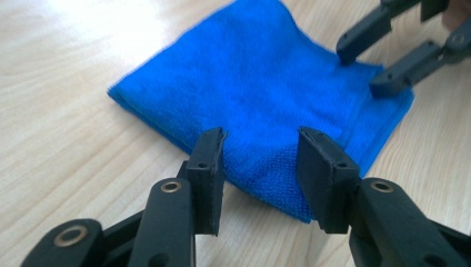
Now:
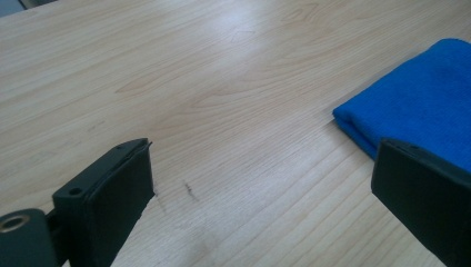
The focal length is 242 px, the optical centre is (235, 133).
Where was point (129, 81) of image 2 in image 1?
out of view
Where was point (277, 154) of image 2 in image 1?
[36, 156]
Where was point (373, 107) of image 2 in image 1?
[156, 75]
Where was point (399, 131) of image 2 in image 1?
[183, 97]
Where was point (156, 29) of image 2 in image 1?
out of view
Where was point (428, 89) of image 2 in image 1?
[223, 48]
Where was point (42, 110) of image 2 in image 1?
out of view
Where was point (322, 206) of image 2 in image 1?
[89, 209]
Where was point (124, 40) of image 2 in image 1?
out of view
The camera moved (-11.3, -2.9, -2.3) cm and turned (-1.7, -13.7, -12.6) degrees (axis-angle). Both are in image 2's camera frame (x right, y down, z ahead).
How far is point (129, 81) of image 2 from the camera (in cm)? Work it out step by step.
Same point in image 1: out of view, so can't triangulate
Depth by eye: about 22.5 cm
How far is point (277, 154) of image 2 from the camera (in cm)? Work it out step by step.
Same point in image 1: (36, 156)
Lens distortion: small
Corrected for the turn = (36, 156) rotated by (1.7, 13.7, 12.6) degrees = (119, 114)
Shift in x = 119 - 277 = -158 px
Pixels from centre = 119 - 235 = -116 px
Depth = (focal length * move right - pixels from centre * move ahead) / shift = (242 * (-11.3) - (-116) * (-2.3)) / (-158) = (-2734.6 - 266.8) / (-158) = -3001.4 / (-158) = 19.0 cm
